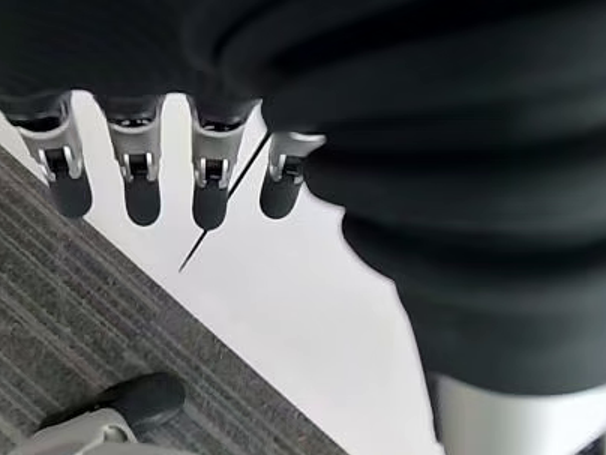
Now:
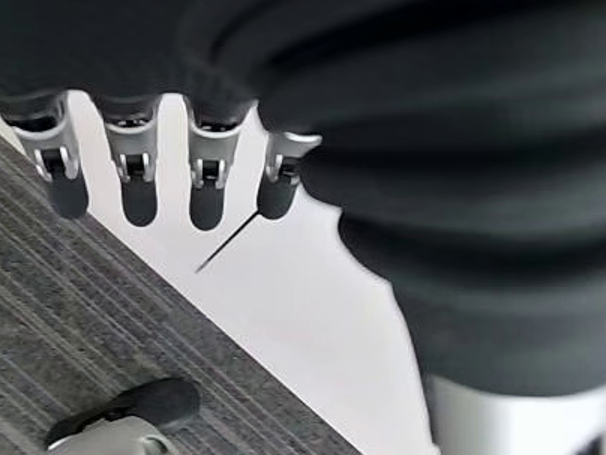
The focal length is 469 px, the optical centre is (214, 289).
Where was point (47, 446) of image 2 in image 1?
[31, 436]
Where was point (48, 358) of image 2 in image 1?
[40, 354]
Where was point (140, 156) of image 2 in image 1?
on the gripper
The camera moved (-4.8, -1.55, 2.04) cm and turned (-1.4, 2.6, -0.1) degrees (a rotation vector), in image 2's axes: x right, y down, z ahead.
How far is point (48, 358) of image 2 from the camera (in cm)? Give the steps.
In image 1: (40, 354)
Lens distortion: small
Corrected for the turn = (40, 354) rotated by (1.4, -2.6, 0.1) degrees = (16, 343)
Shift in x = 16 - 48 = -32 px
Pixels from centre = 16 - 214 = -198 px
Depth = (focal length * move right - pixels from centre * move ahead) / shift = (469 * (-4.8) - (-198) * 2.04) / (-32) = (-2251.2 - (-403.92)) / (-32) = -1847.28 / (-32) = 57.7 cm
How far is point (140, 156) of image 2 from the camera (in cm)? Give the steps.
In image 1: it moves with the camera, so can't triangulate
Depth ≈ 16.7 cm
